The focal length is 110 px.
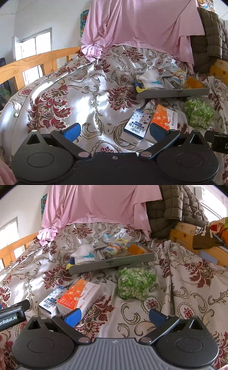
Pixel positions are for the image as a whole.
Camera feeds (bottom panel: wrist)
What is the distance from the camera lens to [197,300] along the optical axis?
0.824ft

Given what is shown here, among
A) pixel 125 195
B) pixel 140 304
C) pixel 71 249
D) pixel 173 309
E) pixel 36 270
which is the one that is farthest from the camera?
pixel 125 195

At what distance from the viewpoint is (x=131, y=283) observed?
32.4 cm

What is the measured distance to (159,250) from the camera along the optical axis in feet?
1.754

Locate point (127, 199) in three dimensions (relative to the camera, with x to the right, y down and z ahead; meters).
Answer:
(0.129, -0.885, 0.841)

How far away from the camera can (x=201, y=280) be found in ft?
0.926

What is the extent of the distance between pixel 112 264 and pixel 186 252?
1.338 ft

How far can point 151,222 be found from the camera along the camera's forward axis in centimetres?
70.7

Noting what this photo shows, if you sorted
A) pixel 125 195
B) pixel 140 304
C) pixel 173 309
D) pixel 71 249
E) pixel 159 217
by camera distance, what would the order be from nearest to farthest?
pixel 173 309
pixel 140 304
pixel 71 249
pixel 159 217
pixel 125 195

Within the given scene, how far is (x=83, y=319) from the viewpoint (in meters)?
0.266

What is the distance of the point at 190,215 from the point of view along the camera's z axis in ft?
1.771

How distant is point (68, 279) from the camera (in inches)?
16.63

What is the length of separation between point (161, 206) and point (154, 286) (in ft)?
2.296

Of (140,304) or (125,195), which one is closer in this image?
(140,304)

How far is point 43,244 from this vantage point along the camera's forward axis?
608mm

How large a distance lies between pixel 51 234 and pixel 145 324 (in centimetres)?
96.8

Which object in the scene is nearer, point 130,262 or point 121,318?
point 121,318

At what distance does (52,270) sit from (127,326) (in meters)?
0.414

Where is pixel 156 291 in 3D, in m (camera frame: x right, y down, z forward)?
(0.144, 0.026, 0.348)

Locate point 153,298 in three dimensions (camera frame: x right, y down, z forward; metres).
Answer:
(0.123, 0.047, 0.322)

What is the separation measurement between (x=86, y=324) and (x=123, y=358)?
239 mm

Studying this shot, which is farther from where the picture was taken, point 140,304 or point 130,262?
point 130,262

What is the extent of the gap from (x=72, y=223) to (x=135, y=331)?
92.2 cm
